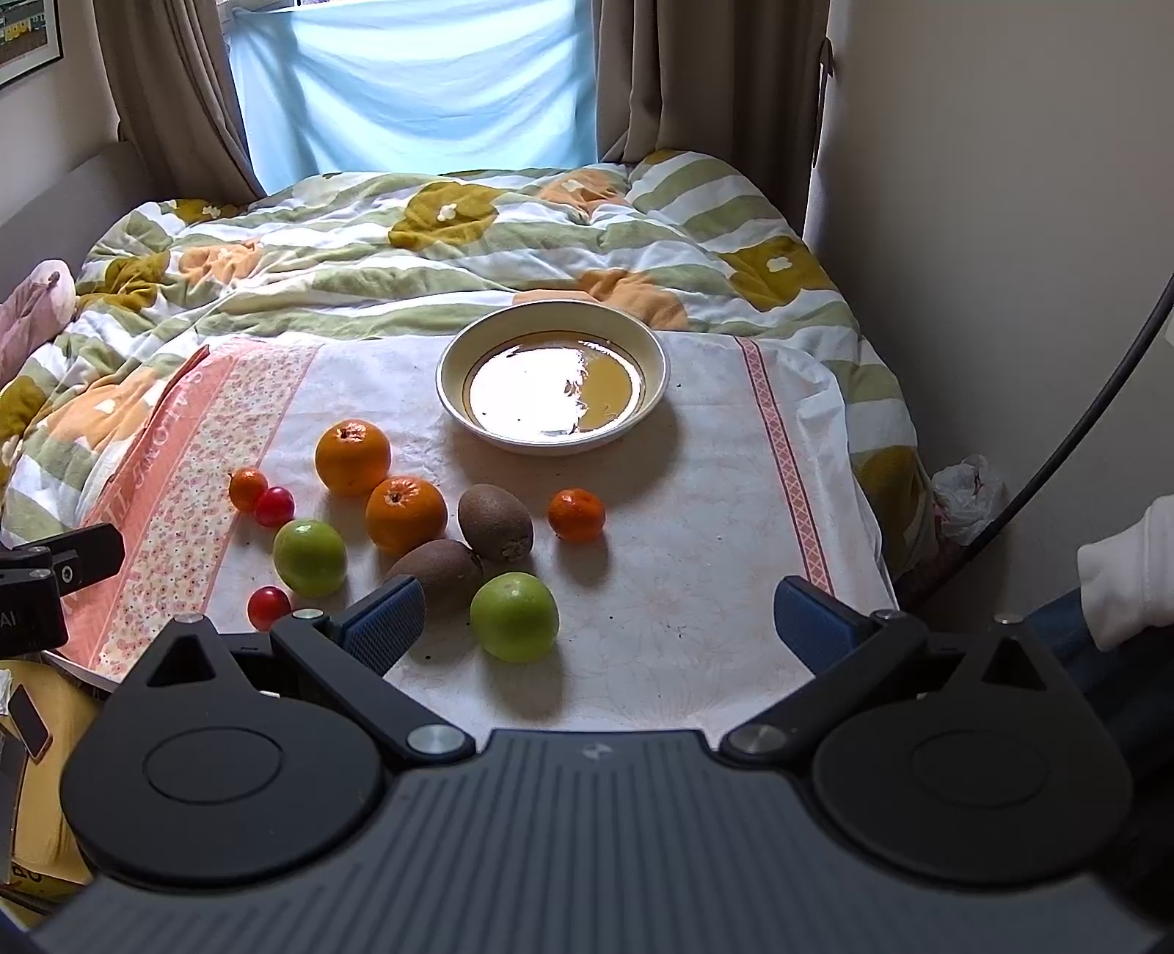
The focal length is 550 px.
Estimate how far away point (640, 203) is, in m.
1.193
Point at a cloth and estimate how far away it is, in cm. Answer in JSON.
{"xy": [723, 81], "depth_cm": 111.0}
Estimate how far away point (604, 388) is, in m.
0.478
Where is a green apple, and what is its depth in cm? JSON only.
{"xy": [511, 610], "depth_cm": 29.6}
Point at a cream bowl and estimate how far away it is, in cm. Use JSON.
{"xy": [588, 319], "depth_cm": 52.4}
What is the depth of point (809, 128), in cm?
120.4
